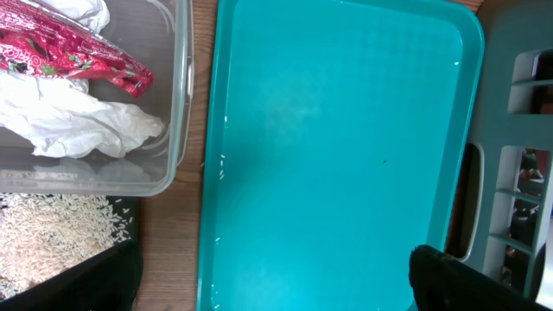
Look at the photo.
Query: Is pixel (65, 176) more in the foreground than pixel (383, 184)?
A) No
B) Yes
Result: B) Yes
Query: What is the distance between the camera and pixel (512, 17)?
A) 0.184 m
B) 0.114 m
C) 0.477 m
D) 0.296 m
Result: D) 0.296 m
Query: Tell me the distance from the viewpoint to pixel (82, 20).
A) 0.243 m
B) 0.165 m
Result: A) 0.243 m
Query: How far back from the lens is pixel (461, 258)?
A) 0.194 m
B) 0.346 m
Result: B) 0.346 m
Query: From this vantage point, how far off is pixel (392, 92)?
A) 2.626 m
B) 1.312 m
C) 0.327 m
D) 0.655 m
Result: C) 0.327 m
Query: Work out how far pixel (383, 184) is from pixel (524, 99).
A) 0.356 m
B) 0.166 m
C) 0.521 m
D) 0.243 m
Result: B) 0.166 m
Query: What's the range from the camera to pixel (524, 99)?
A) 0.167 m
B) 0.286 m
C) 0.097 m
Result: B) 0.286 m
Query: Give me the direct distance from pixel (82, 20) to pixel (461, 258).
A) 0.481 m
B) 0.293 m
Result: A) 0.481 m
